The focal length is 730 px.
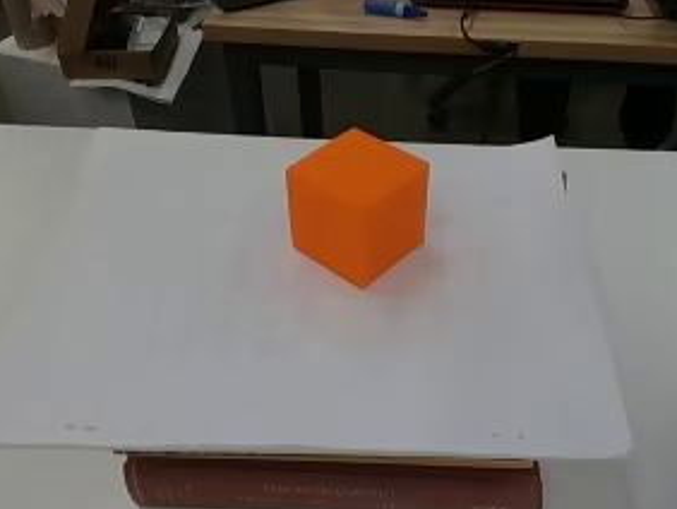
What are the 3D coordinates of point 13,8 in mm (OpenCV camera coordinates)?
(-694, -526, 1581)

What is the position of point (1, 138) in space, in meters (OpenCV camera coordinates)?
(-0.356, -0.123, 0.780)

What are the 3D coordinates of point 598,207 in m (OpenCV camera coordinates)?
(0.234, -0.042, 0.658)

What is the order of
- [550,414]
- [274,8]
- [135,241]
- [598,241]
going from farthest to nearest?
[274,8], [598,241], [135,241], [550,414]

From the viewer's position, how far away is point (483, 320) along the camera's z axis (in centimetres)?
33.9

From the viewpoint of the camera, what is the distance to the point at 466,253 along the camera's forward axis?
373mm

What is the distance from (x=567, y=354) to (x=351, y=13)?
1.045m

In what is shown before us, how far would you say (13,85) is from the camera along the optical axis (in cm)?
171.0

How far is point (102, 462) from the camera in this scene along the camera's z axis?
48.1 centimetres

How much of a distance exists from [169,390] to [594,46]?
3.380 feet

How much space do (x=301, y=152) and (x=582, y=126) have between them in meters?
1.866

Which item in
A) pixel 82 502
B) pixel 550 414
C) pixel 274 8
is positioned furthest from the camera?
pixel 274 8

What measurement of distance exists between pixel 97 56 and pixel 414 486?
132.0 centimetres

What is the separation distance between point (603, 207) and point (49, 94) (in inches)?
54.75

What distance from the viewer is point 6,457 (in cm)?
48.7

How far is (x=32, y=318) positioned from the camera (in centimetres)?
34.9

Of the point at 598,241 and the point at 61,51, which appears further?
the point at 61,51

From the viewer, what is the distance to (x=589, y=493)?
45.3cm

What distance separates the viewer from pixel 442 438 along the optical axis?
29.4 cm

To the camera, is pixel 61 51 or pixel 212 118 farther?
pixel 212 118

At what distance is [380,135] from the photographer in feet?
7.889

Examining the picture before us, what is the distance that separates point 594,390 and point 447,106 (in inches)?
89.66

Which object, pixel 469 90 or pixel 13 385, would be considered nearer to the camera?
pixel 13 385
